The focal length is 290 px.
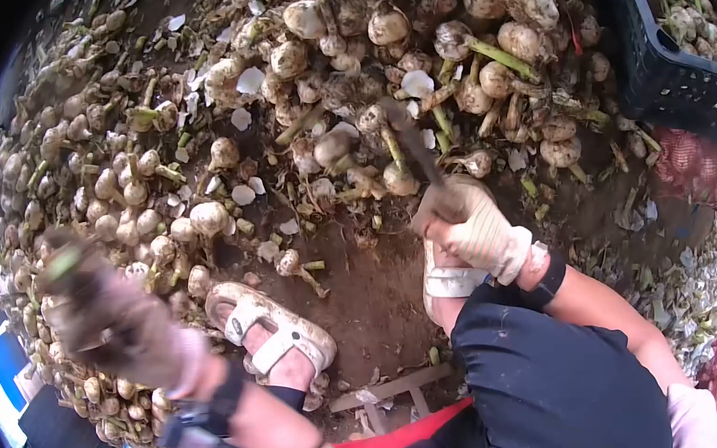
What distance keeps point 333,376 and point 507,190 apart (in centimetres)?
47.5

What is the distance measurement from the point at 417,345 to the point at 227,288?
1.160 feet

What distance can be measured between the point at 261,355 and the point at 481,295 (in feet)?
1.131

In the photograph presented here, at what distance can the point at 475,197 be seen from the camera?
0.832 ft

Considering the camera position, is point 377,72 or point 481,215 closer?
point 481,215

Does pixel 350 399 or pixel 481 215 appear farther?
pixel 350 399

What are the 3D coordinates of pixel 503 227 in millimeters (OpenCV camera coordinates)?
(140, 1, 254)

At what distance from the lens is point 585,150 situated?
351 mm

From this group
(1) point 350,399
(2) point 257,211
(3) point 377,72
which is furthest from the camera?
(1) point 350,399

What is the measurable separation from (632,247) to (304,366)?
68.3 centimetres

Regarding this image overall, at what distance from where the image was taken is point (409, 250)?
456 mm

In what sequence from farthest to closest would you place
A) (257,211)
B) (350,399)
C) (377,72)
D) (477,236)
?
(350,399)
(257,211)
(377,72)
(477,236)

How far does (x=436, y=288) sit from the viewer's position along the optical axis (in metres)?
0.369

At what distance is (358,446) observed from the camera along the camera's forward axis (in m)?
0.379

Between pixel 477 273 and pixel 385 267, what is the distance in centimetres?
15.7

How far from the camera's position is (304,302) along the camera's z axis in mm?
479

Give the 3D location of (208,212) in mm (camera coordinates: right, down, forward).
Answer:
(-227, -23, 389)

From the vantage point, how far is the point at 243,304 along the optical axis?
0.426m

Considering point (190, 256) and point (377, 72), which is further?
point (190, 256)

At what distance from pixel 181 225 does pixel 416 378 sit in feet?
1.684

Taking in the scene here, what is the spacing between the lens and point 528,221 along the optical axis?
40.3cm

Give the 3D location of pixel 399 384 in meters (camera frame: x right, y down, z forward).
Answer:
(0.075, 0.319, 0.503)

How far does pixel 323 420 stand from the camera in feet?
1.782
